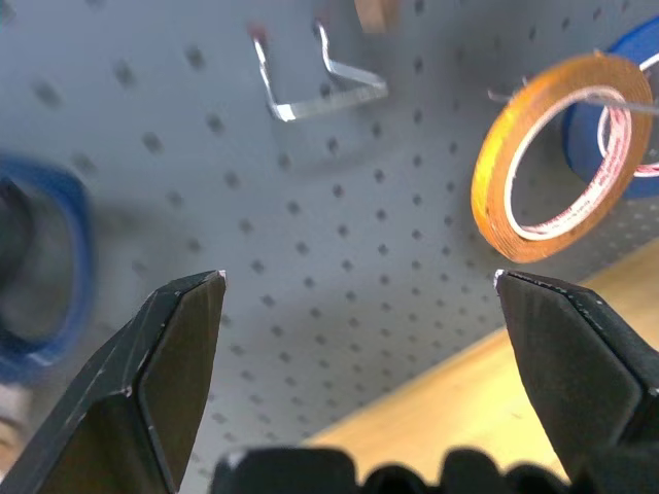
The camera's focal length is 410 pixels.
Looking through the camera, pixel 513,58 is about twenty-one centimetres away.
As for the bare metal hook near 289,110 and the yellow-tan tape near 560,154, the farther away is the yellow-tan tape.
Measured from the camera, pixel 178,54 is fifteen centimetres away.
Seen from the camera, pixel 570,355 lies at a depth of eight centimetres.
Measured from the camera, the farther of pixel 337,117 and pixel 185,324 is pixel 337,117.
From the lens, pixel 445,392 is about thirty-two centimetres away.
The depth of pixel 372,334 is twenty-eight centimetres.
